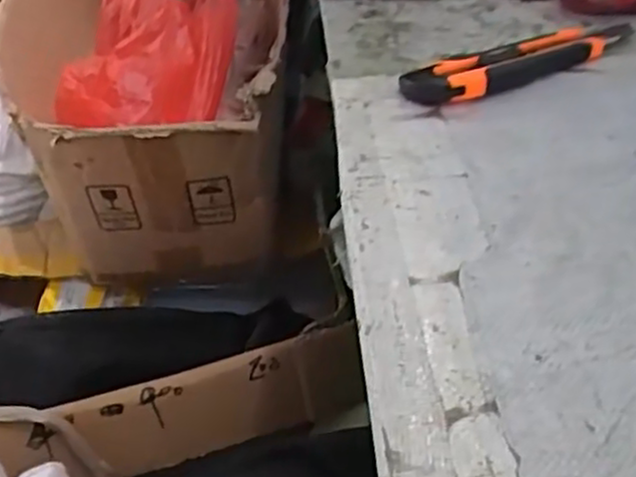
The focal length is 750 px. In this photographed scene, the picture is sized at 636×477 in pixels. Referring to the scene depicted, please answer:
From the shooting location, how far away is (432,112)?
0.475m

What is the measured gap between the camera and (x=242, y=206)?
0.719 metres

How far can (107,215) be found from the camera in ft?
2.373

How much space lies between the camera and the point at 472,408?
0.310m

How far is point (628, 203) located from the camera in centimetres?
40.2

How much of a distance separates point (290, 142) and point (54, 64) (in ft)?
0.873

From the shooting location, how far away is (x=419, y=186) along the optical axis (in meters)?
0.417

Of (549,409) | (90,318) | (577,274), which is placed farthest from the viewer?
(90,318)

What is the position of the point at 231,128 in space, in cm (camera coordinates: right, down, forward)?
(-7.4, -9.4, 63.7)

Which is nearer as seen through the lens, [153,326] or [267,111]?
[267,111]

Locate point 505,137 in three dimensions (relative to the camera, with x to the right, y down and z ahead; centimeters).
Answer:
(11.4, -6.2, 45.6)

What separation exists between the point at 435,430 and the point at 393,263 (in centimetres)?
9.8

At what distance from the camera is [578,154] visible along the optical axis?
1.434ft

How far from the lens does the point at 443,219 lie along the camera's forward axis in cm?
39.8

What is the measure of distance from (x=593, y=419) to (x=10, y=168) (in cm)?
74.7

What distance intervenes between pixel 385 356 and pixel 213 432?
1.365ft

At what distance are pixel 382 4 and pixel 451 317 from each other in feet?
1.063

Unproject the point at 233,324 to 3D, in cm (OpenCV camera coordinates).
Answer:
(-9.1, 9.2, 79.4)

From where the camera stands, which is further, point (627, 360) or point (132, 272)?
point (132, 272)

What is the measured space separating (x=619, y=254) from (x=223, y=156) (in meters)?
0.380

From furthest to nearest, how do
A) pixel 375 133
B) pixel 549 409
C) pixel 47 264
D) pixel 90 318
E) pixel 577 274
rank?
1. pixel 47 264
2. pixel 90 318
3. pixel 375 133
4. pixel 577 274
5. pixel 549 409

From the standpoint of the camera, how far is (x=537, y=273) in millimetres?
372

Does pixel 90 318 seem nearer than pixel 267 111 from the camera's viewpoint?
No
